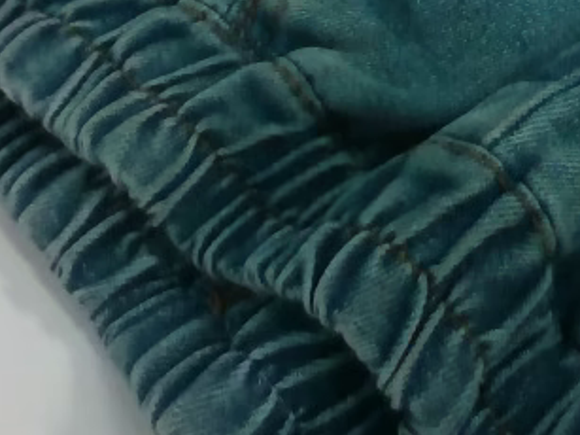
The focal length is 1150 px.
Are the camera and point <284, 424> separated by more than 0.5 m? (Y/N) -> N.
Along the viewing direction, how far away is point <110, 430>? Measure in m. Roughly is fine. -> Estimated at 0.21 m.
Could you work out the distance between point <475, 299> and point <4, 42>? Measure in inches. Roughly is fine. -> 4 in or so.
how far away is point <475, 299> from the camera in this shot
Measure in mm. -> Roughly 210 mm from the viewpoint.
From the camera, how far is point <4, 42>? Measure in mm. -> 237 mm from the camera.
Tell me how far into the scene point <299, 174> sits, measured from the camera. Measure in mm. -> About 225 mm.
